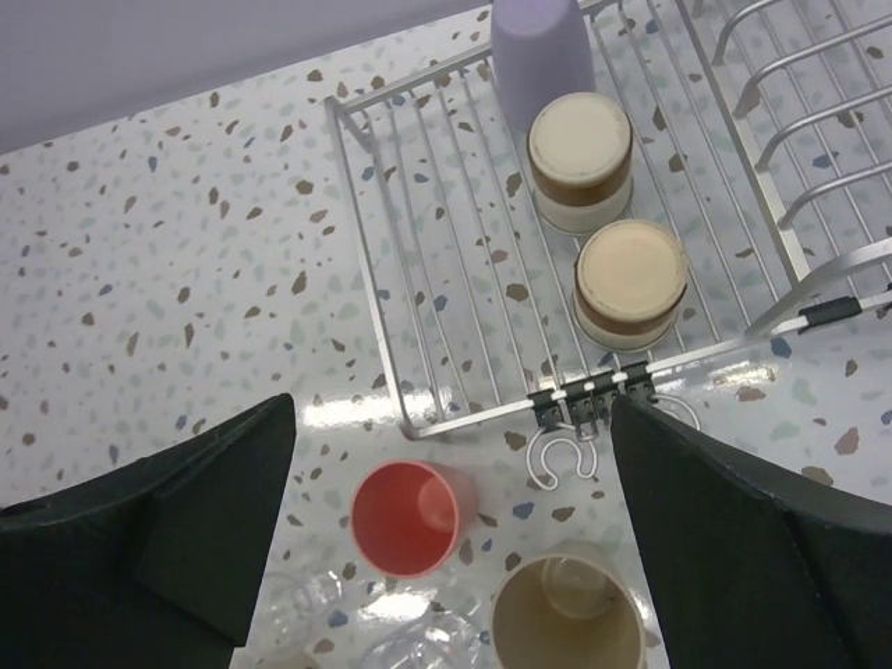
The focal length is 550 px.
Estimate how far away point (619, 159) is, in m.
0.35
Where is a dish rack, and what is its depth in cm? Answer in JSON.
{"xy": [763, 121], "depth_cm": 44.8}
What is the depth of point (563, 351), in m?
0.46
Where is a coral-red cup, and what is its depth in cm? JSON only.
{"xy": [413, 512], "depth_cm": 45.5}
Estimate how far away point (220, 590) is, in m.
0.10
